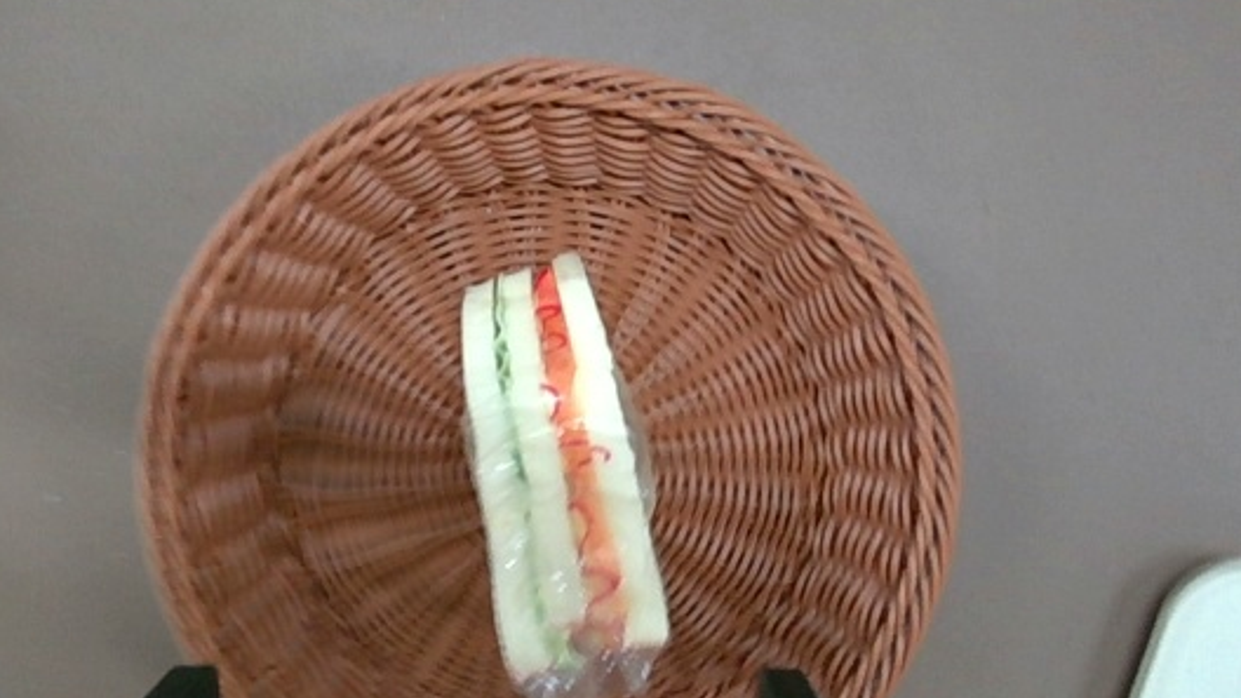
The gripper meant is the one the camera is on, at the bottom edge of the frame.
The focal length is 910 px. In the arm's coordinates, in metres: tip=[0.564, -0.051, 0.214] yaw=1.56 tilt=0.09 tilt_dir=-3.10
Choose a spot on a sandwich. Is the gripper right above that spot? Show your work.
Sandwich: at (558, 485)
Spot straight below the gripper: (522, 539)
Gap right in the picture ≈ 0.011 m
Gap up in the picture ≈ 0.015 m
Picture right, in the arm's axes = (cos(yaw), sin(yaw)) = (cos(1.56), sin(1.56)) = (0.011, 1.000)
Picture up, in the arm's axes = (-sin(yaw), cos(yaw)) = (-1.000, 0.011)
Move = gap right × picture right + gap up × picture up = 0.011 × (0.011, 1.000) + 0.015 × (-1.000, 0.011) = (-0.015, 0.011) m
New position = tip + move = (0.564, -0.051) + (-0.015, 0.011) = (0.549, -0.040) m
Distance to move = √((-0.015)² + 0.011²) = 0.019 m
Lined up (within 0.02 m)? 0.019 < 0.02, so yes
